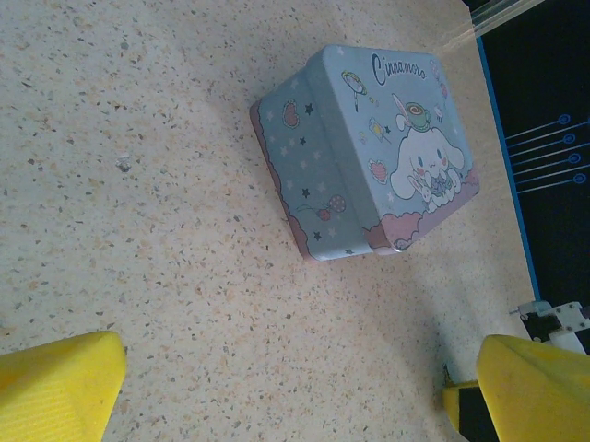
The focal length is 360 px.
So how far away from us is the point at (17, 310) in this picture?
The camera is separated from the point at (17, 310) by 5.8 inches.

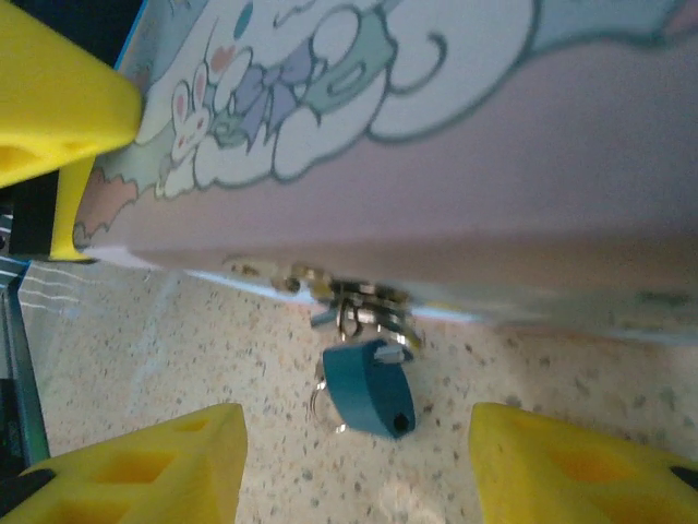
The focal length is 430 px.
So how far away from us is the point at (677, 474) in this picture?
The camera is separated from the point at (677, 474) by 2.4 inches.

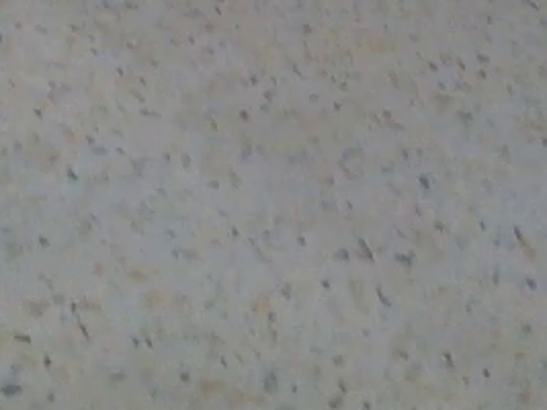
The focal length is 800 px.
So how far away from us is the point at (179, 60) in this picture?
The camera is separated from the point at (179, 60) by 9.0 inches.

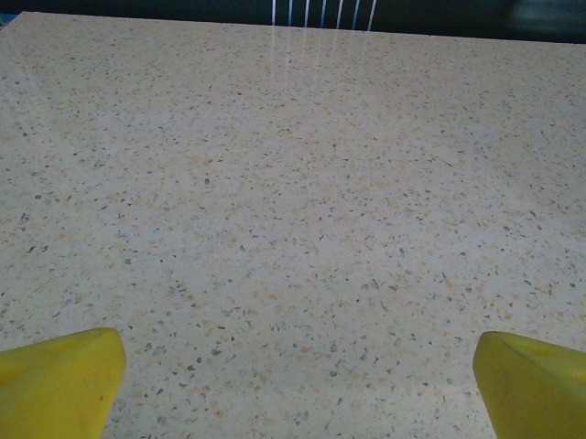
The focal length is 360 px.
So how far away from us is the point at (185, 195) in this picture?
The camera is separated from the point at (185, 195) by 8.7 inches.

